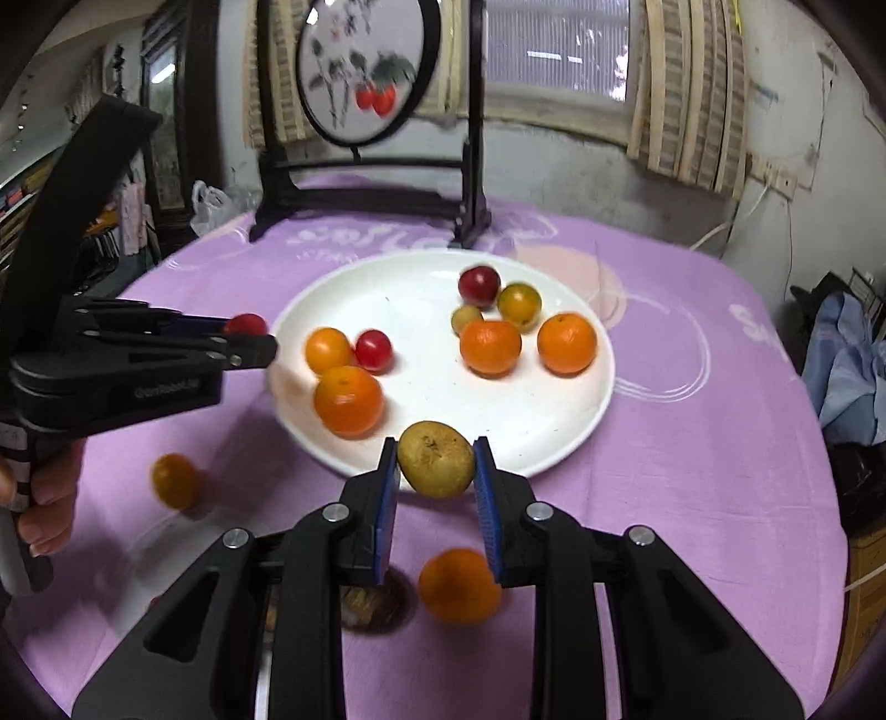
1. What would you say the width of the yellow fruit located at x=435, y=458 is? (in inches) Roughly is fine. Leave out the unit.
1
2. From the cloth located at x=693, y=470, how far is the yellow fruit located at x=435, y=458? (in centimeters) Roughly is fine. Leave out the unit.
20
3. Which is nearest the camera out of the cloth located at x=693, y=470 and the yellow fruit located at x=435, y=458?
yellow fruit
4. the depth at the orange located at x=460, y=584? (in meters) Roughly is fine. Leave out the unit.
0.12
